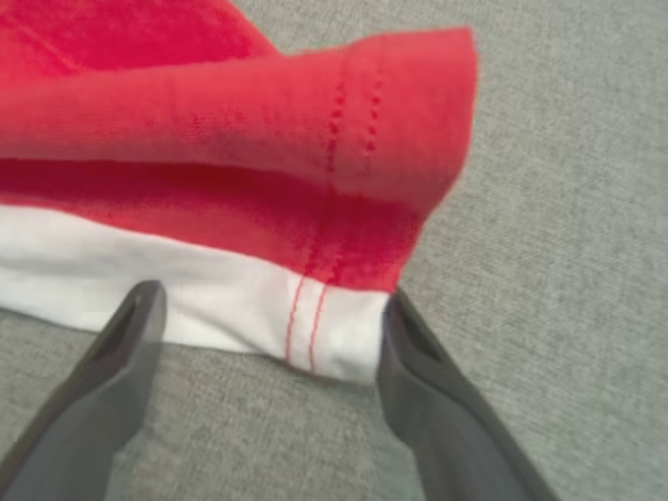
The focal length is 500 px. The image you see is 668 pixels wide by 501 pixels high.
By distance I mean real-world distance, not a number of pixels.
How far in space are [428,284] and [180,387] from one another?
60 mm

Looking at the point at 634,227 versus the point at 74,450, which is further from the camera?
the point at 634,227

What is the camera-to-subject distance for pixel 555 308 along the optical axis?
12.5 centimetres

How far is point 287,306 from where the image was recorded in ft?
0.319

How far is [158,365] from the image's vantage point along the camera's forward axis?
98 mm

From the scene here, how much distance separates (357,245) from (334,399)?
0.032 meters

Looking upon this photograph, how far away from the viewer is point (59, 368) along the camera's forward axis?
0.305 ft

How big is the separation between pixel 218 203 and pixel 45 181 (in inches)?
1.43

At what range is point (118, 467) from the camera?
89 millimetres

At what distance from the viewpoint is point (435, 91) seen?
7.9cm

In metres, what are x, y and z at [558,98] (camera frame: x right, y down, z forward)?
(0.064, -0.044, 0.158)

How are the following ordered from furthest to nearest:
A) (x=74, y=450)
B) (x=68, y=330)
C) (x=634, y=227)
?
(x=634, y=227)
(x=68, y=330)
(x=74, y=450)

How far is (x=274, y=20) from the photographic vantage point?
14.6 cm

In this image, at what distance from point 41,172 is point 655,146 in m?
0.163

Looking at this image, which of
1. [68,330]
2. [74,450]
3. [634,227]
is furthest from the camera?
[634,227]

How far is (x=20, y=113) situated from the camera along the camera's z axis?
8.1 centimetres

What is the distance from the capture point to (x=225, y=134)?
8.1 cm

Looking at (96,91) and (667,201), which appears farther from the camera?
(667,201)

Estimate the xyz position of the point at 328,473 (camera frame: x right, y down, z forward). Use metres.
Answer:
(-0.001, 0.043, 0.098)

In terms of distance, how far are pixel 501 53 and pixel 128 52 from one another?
0.111 metres

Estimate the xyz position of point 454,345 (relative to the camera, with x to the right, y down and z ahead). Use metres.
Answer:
(0.026, 0.021, 0.115)

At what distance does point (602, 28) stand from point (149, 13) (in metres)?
0.149
